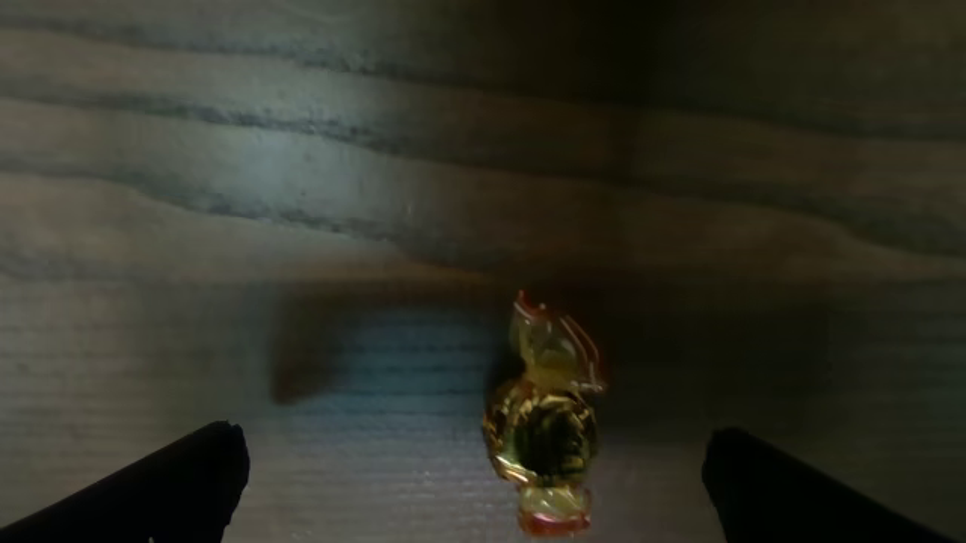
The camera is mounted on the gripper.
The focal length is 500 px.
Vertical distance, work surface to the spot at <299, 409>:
0.0 in
